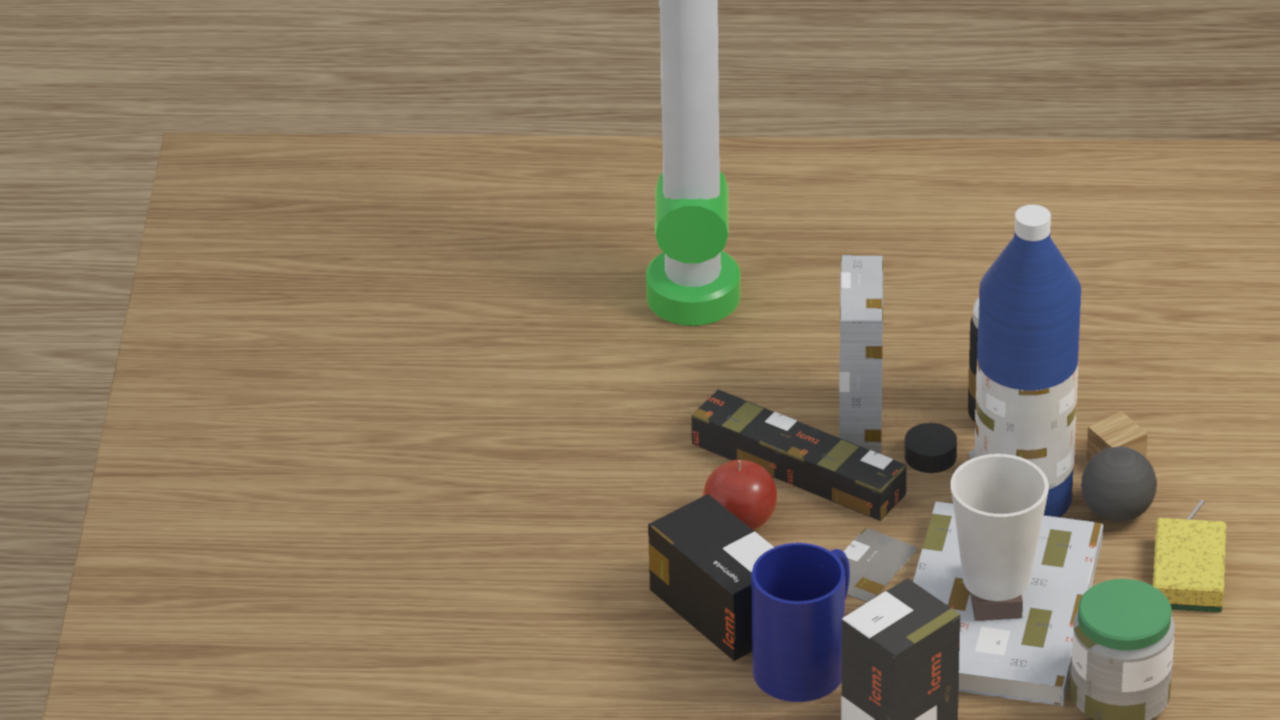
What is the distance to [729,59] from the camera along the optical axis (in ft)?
20.05

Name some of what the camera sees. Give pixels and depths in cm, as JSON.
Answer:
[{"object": "mug", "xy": [798, 620], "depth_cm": 399.9}, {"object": "card", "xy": [874, 562], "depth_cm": 419.5}]

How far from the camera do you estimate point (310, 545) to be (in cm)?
423.2

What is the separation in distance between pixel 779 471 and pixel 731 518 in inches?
6.41

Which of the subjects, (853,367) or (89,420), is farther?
(89,420)

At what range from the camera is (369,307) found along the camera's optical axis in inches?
177.18

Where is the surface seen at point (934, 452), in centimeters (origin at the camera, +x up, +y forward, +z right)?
(-8.3, 428.2, 26.4)

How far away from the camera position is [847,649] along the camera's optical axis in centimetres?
396.2

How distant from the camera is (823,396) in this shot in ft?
14.37

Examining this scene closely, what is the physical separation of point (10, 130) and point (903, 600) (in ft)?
7.70

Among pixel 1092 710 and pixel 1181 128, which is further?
pixel 1181 128

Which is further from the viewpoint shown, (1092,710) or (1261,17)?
(1261,17)

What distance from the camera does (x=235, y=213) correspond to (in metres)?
4.62

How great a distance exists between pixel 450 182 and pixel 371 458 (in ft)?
1.39

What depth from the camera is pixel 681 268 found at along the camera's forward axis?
444.7 cm

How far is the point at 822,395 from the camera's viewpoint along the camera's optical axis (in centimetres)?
438.2

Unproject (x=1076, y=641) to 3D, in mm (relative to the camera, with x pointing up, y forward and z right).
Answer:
(-235, 3998, 365)

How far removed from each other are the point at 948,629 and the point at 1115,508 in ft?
1.02
